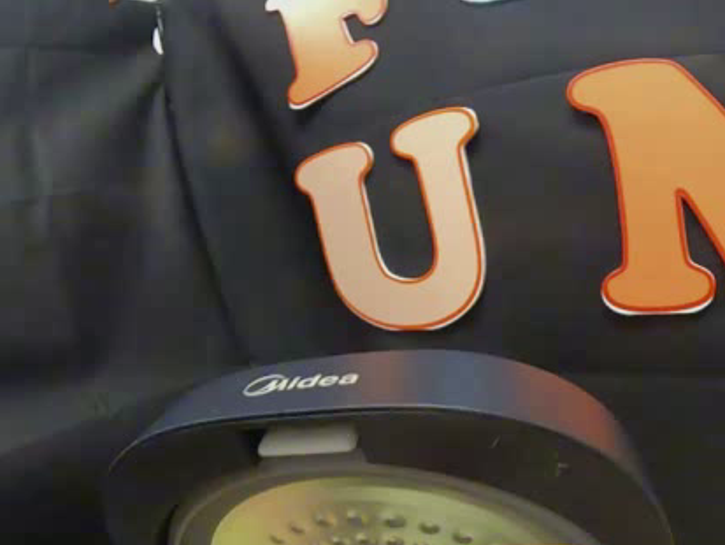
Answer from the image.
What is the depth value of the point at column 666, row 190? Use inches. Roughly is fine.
About 20 inches.
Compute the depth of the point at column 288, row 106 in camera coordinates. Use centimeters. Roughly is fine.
84 centimeters.
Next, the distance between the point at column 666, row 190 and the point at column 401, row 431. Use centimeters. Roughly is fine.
Best guess: 50 centimeters.
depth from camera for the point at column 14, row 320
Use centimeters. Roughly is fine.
The depth is 79 centimeters.
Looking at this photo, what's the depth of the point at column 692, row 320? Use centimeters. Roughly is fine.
Somewhere near 51 centimeters.
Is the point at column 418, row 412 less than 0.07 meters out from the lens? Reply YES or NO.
NO
